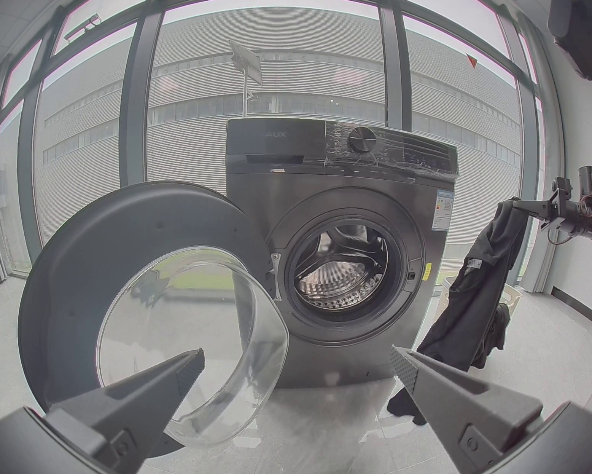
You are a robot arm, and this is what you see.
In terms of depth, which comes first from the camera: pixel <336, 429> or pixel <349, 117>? Pixel <336, 429>.
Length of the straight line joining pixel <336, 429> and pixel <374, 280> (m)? 0.509 m.
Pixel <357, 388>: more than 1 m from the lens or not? No.
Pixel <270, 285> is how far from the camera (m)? 0.428 m.
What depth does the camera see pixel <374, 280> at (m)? 0.621 m.
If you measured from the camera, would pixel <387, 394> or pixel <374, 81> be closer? Pixel <387, 394>.
